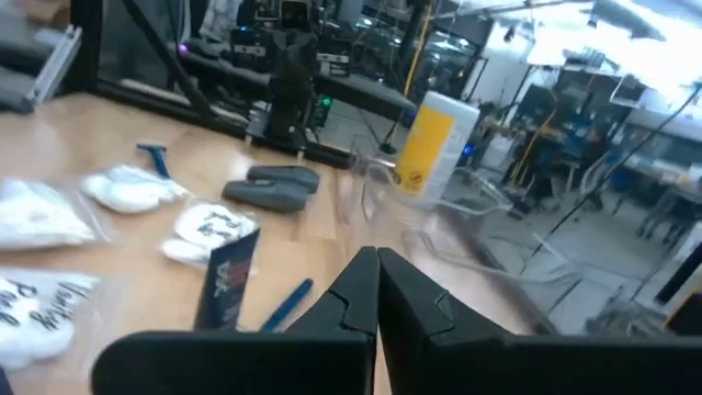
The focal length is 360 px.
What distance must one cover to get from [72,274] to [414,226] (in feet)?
1.566

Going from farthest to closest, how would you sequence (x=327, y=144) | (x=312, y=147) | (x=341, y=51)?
1. (x=327, y=144)
2. (x=312, y=147)
3. (x=341, y=51)

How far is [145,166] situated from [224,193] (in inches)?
4.55

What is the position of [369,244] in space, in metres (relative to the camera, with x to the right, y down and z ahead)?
(0.029, 0.063, 0.503)

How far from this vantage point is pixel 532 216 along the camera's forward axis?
4.397m

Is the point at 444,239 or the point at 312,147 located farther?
the point at 312,147

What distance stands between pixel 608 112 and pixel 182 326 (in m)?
5.596

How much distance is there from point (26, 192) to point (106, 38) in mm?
509

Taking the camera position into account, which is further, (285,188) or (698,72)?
(698,72)

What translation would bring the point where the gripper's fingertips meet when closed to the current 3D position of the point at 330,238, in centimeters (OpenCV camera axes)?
(-3.4, 3.4, 37.2)

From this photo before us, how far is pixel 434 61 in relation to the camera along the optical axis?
520.1 centimetres

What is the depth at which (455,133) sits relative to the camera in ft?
2.127

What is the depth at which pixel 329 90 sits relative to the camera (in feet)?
3.521

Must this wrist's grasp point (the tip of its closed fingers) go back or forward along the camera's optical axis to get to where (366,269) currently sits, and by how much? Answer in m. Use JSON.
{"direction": "back", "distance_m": 0.023}

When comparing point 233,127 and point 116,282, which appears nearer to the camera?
point 116,282

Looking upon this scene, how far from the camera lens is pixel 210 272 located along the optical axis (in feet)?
0.710

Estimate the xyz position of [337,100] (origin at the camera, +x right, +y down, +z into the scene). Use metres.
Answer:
(-0.034, -0.305, 1.095)

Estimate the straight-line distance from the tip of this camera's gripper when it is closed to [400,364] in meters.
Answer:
0.037

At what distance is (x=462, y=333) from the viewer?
0.059m

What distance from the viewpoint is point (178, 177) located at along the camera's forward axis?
48.1cm

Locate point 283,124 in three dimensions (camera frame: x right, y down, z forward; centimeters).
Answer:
(-13.1, -15.2, 71.9)

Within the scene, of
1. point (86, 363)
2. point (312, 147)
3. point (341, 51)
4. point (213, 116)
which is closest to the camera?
point (86, 363)

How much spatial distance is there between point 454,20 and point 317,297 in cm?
565.3

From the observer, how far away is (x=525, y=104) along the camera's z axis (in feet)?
16.194

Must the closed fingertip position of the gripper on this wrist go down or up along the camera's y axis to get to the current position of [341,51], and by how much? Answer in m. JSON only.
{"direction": "up", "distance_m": 0.248}

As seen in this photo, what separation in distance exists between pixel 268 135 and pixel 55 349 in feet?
1.800

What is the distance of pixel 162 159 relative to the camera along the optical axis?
49.2 centimetres
